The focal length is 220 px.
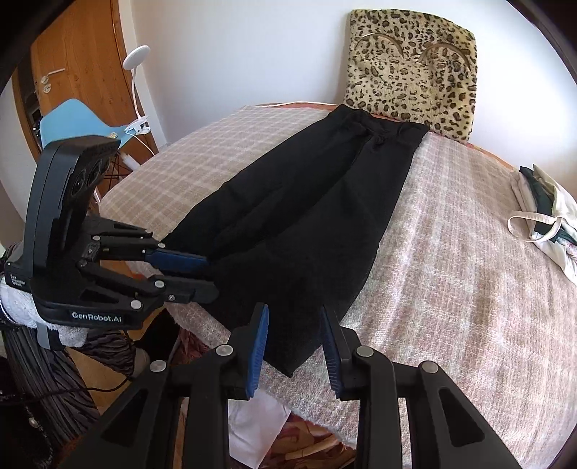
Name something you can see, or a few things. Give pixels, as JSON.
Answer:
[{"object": "leopard-print cushion", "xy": [411, 69]}]

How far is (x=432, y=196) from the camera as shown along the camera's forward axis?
24.3 centimetres

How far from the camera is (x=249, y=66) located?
2.192 ft

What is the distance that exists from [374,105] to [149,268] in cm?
62.1

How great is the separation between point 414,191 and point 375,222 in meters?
0.098

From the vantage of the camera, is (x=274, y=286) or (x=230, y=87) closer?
(x=274, y=286)

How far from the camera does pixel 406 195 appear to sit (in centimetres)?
24.6

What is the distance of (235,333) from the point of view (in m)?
0.092

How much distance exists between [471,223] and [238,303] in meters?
0.279

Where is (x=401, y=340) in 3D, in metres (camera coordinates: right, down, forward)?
(0.083, 0.067, 0.142)

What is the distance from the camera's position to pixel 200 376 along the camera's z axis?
6.2cm

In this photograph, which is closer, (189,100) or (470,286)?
(470,286)

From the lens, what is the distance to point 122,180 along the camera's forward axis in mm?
425

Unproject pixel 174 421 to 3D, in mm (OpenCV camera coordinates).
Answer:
(-40, 58, 51)

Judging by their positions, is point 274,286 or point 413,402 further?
point 274,286

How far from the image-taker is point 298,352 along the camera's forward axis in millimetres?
137

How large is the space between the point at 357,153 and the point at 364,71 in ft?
1.295

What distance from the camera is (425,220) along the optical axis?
217 millimetres
